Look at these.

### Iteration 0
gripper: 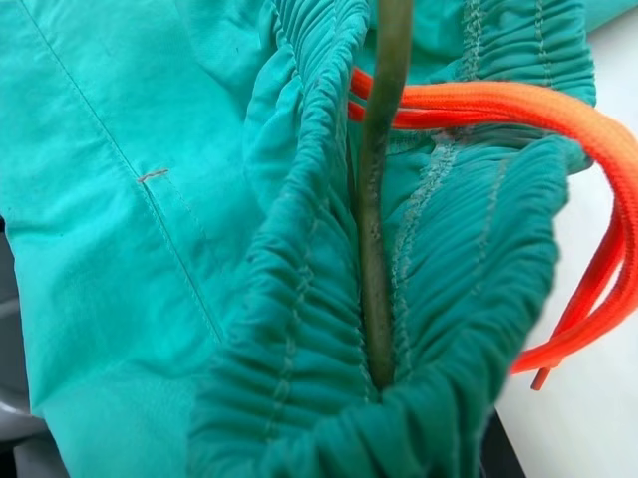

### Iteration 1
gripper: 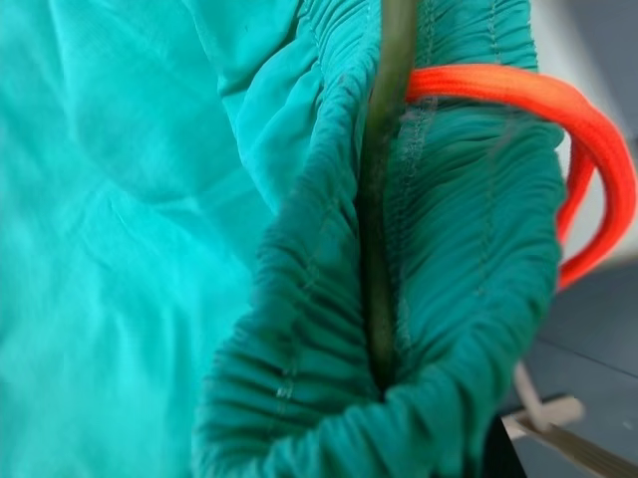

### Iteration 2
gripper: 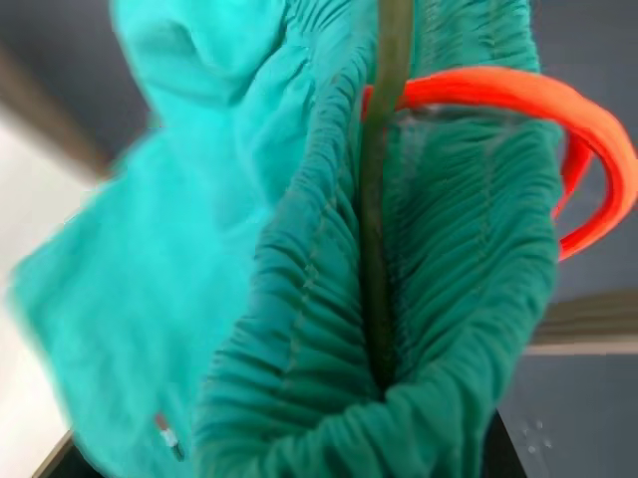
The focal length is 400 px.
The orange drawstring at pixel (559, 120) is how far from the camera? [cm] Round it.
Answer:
I'd estimate 8 centimeters.
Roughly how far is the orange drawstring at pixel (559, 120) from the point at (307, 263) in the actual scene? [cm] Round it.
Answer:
I'd say 6 centimeters.
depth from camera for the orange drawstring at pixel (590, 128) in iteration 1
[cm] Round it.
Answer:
Roughly 8 centimeters from the viewpoint.
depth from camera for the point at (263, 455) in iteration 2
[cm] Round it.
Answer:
6 centimeters or so.
